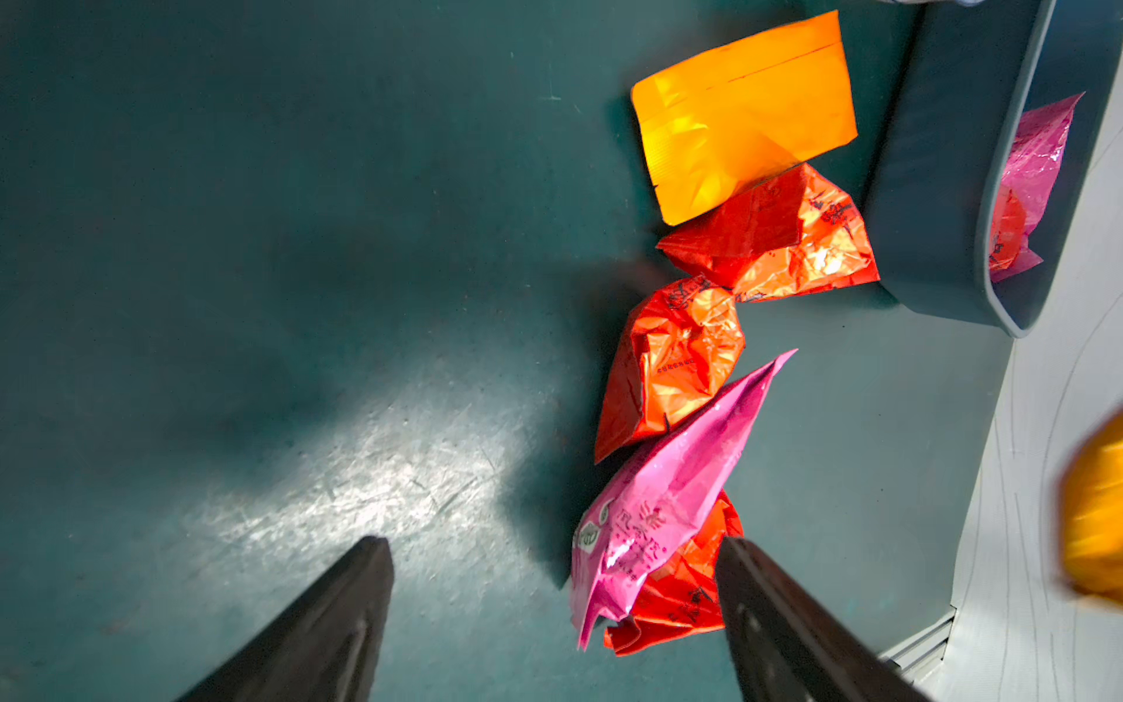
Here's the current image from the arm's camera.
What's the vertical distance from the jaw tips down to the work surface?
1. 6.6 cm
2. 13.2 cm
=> 1
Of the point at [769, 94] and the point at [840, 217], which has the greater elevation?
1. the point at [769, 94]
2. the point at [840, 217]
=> 2
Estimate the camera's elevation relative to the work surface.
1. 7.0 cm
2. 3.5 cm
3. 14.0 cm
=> 3
